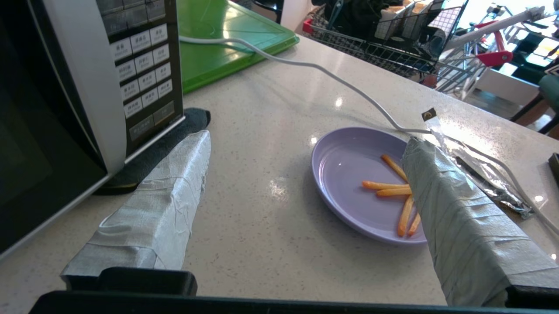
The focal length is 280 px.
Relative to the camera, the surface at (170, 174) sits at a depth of 9.8 cm.
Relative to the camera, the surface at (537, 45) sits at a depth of 223.4 cm.
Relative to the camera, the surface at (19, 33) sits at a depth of 16.5 cm.
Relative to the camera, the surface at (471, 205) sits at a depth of 8.7 cm.
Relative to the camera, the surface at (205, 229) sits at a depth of 30.5 cm.
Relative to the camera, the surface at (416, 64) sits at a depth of 107.9 cm.
